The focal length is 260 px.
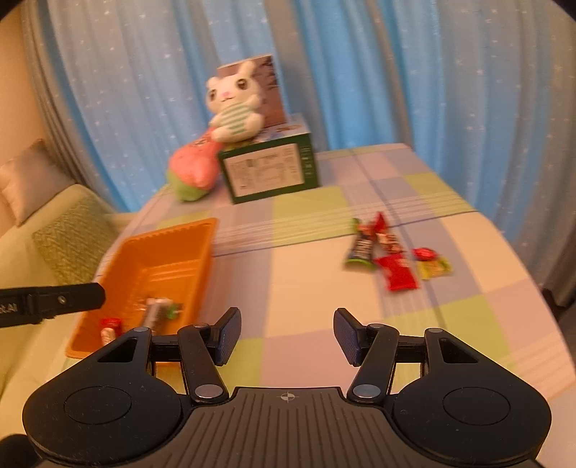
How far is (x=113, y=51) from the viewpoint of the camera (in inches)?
28.55

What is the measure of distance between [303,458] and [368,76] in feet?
2.864

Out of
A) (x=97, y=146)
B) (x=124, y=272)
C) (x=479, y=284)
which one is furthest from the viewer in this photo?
(x=97, y=146)

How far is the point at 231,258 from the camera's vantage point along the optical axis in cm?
46.1

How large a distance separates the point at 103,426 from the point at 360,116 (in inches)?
36.42

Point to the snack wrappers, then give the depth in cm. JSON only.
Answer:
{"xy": [392, 257], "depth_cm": 35.1}

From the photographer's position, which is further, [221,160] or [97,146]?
[97,146]

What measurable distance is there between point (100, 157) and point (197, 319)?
130.2 centimetres

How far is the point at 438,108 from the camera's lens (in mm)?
664

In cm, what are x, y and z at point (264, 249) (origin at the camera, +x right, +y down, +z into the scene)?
(-3.8, 0.0, 45.9)

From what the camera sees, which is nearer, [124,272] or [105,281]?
[105,281]

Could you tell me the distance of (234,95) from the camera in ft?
1.631

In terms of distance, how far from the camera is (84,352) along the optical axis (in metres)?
0.269

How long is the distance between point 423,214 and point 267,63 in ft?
1.584

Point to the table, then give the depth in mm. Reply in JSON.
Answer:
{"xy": [468, 324], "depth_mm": 264}

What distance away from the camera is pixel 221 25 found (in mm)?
616

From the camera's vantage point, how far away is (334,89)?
72.9cm

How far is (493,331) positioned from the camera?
244 mm

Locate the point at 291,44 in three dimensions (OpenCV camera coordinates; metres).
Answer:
(0.013, -0.562, 0.583)
